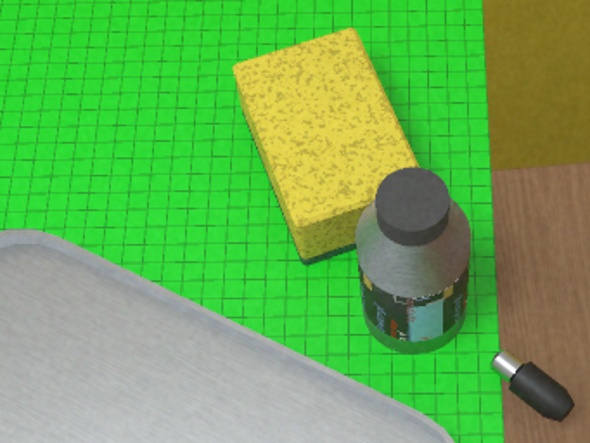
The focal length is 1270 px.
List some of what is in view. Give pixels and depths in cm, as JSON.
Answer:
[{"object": "sponge", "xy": [322, 137], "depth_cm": 60.1}, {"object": "plug", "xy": [533, 386], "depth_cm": 55.5}, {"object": "bottle", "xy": [414, 262], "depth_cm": 51.9}]

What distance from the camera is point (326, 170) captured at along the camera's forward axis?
591mm

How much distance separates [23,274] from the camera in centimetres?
62.2

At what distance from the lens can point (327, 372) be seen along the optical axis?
57.1cm

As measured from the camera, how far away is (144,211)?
0.637m

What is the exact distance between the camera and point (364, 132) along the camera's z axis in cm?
60.0

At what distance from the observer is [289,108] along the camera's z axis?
61.0 cm

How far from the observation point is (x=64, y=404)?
1.922 ft
